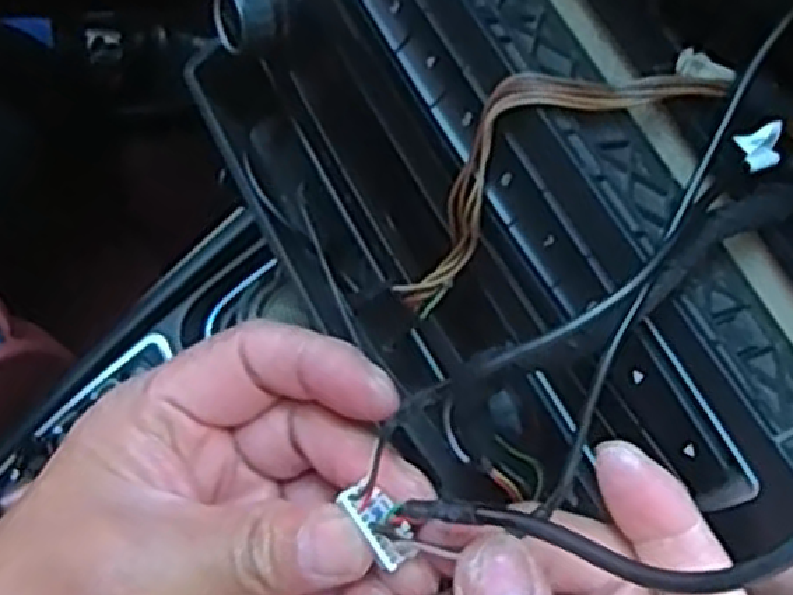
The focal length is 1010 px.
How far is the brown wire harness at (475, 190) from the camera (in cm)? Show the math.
Opposite edges: (409, 309), (720, 78)
Real size ≈ 10.3 cm
Size in the image = √((720 - 409)² + (309 - 78)²) = 387 px
Distance from the camera = focal length × real size / size in the image = 1010 × 10.3 / 387 = 26.9 cm
